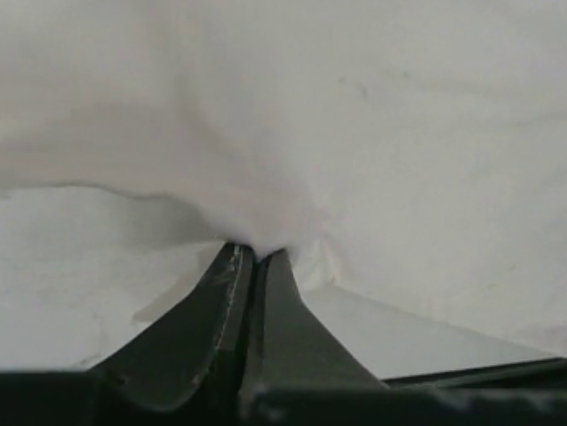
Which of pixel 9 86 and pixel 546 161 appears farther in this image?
pixel 546 161

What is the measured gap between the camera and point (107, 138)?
11.66 inches

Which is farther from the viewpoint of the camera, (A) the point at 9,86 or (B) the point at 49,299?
(B) the point at 49,299

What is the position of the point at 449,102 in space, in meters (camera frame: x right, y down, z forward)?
(0.088, -0.059, 0.340)

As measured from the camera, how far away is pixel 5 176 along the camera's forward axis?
11.51 inches

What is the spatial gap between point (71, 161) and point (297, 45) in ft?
0.39

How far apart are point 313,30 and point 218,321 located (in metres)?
0.23

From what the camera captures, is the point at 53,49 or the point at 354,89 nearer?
the point at 53,49

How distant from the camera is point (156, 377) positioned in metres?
0.07

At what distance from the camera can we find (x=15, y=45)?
26.6 cm

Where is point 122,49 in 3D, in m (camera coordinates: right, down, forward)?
(-0.071, -0.071, 0.278)

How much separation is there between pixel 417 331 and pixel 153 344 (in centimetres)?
34.3

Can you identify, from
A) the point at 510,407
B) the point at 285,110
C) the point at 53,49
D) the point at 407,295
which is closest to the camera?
the point at 510,407

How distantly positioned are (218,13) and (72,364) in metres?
0.20

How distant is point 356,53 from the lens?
0.31m

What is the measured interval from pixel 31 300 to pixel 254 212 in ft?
0.40

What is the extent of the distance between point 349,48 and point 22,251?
0.19m

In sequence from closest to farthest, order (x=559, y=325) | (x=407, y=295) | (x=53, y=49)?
(x=53, y=49) → (x=407, y=295) → (x=559, y=325)

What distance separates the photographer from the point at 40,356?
0.34 metres

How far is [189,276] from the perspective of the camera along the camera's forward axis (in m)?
0.34

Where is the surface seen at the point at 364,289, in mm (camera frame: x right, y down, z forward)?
(47, 44, 382)

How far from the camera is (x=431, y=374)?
432 millimetres

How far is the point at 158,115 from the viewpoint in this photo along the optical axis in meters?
0.30
